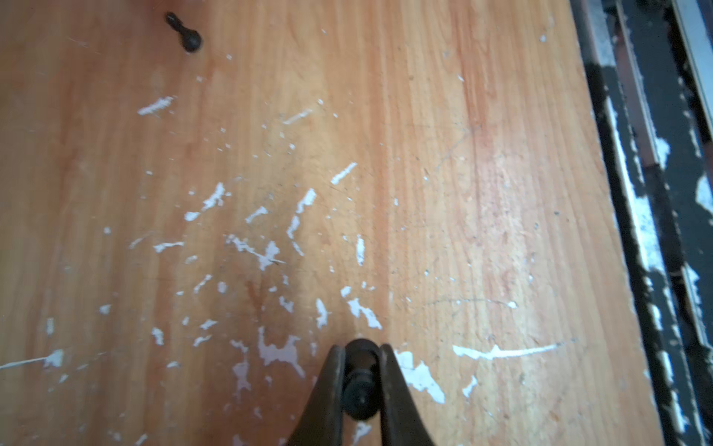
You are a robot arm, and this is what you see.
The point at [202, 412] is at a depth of 14.4 cm.
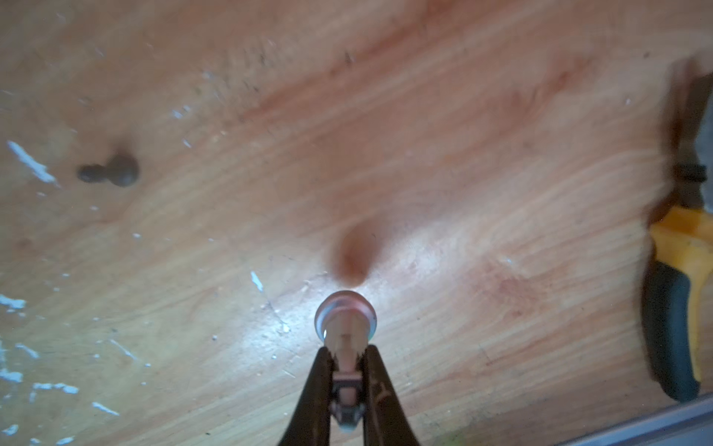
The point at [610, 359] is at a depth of 15.5 cm.
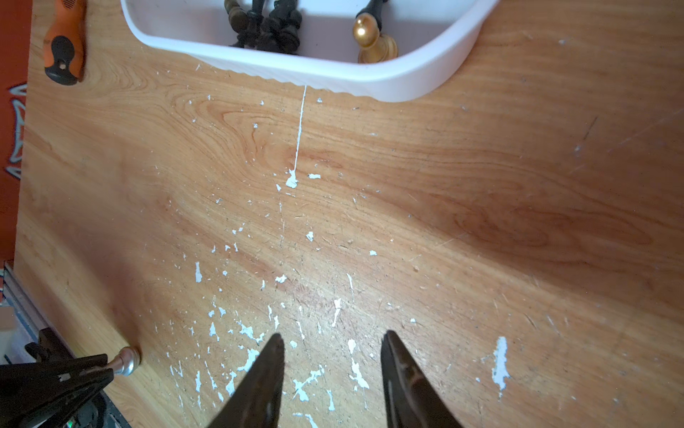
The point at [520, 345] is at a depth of 13.4 cm.
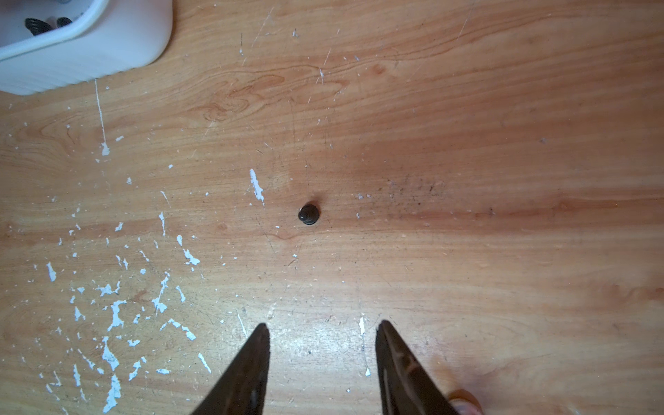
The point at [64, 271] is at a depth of 24.7 cm.
